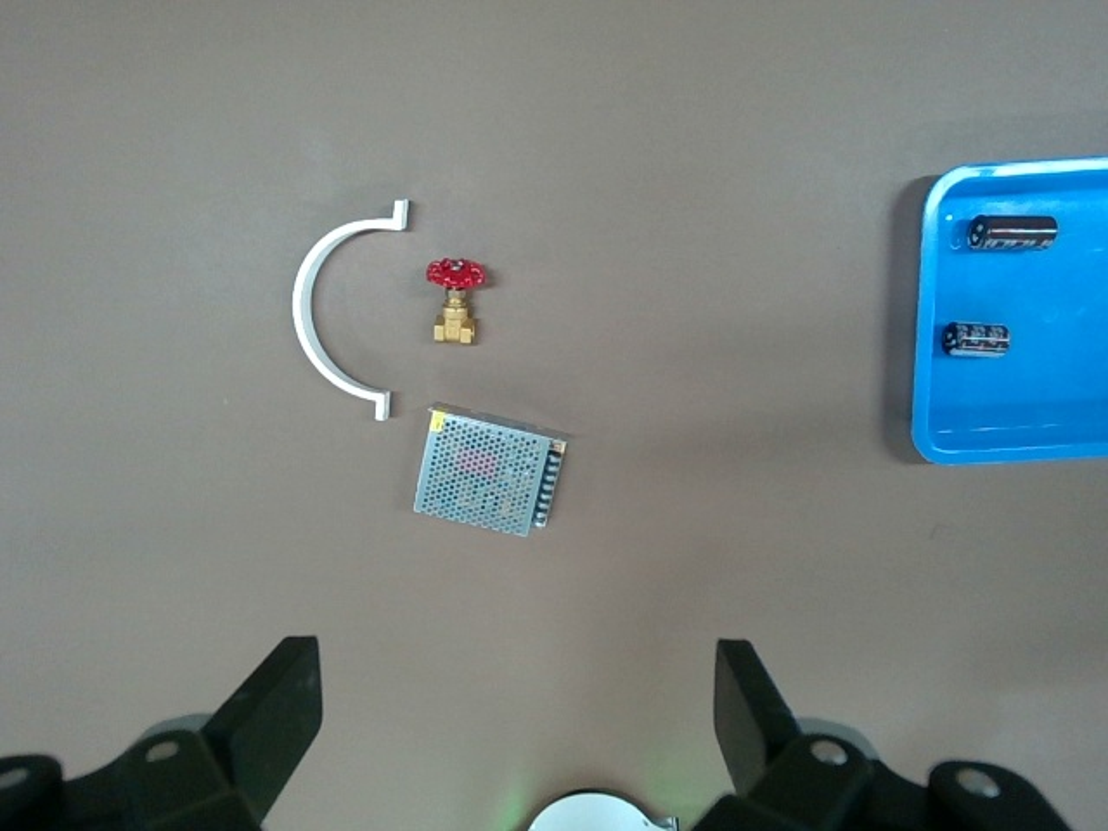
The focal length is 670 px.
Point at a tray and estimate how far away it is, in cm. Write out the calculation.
Position in the image: (1029, 405)
Opposite edges: (1010, 163), (1010, 461)
Apparent size = 461 - 163 = 298 px
Real size ~ 26.3 cm
Distance = focal length * real size / apparent size = 670 * 26.3 / 298 = 59.1 cm
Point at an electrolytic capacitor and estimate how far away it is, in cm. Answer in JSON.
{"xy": [991, 232], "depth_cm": 57.7}
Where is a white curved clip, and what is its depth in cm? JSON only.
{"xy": [309, 269], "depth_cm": 59.7}
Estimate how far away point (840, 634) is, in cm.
68.7
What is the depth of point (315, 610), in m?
0.69
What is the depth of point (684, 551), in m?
0.67
